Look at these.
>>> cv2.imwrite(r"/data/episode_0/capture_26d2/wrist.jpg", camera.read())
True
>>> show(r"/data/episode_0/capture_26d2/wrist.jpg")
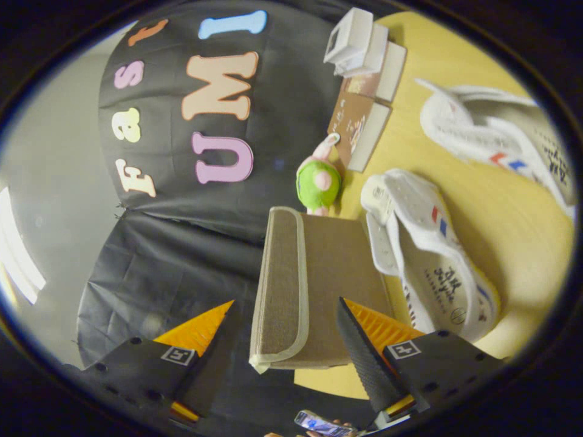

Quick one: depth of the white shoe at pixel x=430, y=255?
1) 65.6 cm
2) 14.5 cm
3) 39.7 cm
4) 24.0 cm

2)

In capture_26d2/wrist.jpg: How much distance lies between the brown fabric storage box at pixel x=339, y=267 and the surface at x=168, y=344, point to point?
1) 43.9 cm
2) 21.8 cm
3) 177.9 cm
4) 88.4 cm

2)

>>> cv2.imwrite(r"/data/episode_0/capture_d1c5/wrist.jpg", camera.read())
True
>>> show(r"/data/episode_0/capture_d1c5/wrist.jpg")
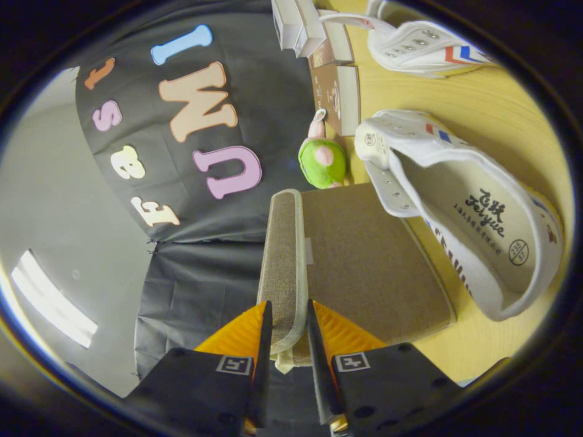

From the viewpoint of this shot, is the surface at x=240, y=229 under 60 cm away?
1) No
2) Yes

1)

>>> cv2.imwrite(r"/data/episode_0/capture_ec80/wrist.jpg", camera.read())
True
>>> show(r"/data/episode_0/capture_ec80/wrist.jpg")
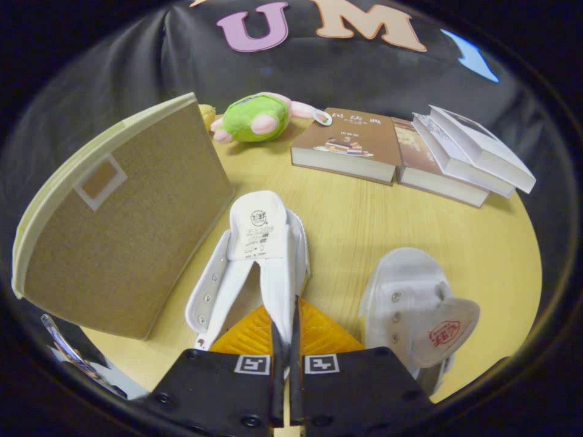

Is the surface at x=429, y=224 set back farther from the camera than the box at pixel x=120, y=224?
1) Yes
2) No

1)

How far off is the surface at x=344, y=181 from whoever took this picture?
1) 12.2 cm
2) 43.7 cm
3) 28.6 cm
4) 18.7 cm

3)

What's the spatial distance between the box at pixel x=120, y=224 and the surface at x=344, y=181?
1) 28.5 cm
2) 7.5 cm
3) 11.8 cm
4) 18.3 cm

1)

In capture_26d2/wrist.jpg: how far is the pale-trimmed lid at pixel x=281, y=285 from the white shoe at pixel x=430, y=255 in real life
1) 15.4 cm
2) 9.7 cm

1)

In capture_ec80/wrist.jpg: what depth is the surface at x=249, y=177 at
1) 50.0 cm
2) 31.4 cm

2)

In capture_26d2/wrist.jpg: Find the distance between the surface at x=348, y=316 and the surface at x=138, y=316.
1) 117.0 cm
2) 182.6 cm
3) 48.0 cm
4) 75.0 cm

1)

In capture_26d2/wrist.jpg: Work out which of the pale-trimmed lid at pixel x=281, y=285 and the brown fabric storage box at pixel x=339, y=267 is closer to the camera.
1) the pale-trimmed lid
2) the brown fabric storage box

1)

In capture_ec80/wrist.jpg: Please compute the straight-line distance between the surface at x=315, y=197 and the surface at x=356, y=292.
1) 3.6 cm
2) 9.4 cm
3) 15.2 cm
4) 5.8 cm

3)

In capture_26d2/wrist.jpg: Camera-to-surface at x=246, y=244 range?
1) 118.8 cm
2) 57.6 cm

1)

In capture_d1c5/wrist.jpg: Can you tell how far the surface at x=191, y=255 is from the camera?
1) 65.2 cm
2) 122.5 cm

2)

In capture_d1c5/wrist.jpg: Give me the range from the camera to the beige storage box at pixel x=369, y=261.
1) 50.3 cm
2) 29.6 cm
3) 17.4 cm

3)

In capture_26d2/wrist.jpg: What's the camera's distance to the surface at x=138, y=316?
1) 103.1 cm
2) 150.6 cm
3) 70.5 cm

3)

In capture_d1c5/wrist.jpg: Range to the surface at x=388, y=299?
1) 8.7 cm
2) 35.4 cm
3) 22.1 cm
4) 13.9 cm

4)

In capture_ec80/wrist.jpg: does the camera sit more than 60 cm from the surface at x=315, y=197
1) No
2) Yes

1)

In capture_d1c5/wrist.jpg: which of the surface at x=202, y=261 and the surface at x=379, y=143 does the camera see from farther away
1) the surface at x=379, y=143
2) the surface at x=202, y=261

2)

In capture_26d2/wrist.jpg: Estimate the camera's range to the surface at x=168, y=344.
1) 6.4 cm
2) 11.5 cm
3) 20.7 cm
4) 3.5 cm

1)

